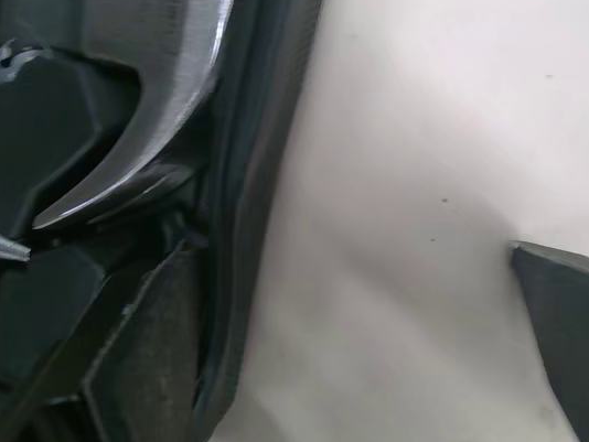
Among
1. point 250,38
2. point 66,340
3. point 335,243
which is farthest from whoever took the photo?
point 335,243

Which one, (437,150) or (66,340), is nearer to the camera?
(66,340)

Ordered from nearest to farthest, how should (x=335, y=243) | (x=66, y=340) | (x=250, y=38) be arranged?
1. (x=66, y=340)
2. (x=250, y=38)
3. (x=335, y=243)

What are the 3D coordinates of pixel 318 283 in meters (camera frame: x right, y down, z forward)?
(0.006, 0.016, 0.113)

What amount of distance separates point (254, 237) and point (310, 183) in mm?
21

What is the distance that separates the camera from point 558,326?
7.7 centimetres

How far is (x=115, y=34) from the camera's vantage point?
0.327ft

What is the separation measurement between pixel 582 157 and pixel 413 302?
0.164ft

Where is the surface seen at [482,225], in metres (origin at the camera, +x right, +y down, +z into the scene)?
(0.044, 0.001, 0.098)

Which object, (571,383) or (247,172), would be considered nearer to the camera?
(571,383)

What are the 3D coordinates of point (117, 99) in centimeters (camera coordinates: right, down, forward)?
(-4.0, -2.7, 10.0)

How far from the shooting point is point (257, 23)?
0.294ft

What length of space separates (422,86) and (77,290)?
0.298 ft

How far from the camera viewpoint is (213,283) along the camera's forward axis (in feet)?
0.321

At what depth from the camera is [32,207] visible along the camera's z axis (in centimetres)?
10.0

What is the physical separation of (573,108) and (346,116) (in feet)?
0.165

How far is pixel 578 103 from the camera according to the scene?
91mm

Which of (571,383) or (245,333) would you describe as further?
(245,333)

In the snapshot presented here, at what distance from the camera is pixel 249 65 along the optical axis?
0.295 feet

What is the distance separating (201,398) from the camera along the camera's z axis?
0.105 metres

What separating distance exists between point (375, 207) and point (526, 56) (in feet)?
0.157

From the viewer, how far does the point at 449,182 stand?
0.100 metres
